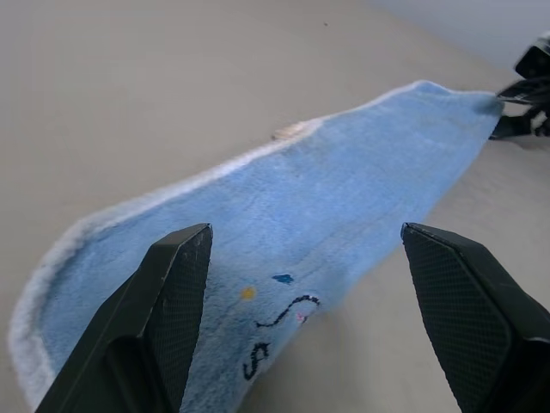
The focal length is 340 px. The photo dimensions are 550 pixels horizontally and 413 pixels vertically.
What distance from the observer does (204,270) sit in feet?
0.32

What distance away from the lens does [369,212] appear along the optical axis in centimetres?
20.5

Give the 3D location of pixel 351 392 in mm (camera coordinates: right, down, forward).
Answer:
(31, 74, 134)

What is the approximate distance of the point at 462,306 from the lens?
0.236 feet

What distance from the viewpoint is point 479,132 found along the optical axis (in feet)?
1.09

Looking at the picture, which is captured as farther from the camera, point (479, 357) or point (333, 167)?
point (333, 167)

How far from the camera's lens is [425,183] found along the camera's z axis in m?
0.25

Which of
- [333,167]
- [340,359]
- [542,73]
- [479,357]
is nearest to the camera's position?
[479,357]

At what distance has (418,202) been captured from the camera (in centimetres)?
23.2

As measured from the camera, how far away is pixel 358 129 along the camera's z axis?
0.871 ft

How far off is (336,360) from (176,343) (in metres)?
0.09

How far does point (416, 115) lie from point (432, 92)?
0.219 feet

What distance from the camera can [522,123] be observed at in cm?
33.4

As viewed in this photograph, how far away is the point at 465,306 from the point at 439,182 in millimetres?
210

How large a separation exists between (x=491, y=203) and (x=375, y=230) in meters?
0.14

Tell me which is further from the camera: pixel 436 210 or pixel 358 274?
pixel 436 210

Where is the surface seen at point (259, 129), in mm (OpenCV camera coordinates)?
(-12, -58, 250)

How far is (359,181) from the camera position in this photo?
221mm

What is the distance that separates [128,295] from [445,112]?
14.03 inches

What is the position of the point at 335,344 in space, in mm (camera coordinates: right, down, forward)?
(26, 59, 145)

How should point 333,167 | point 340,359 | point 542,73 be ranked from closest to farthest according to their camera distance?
point 340,359 < point 333,167 < point 542,73

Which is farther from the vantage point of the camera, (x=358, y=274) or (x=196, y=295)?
(x=358, y=274)

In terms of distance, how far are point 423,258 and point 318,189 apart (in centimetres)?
11.4
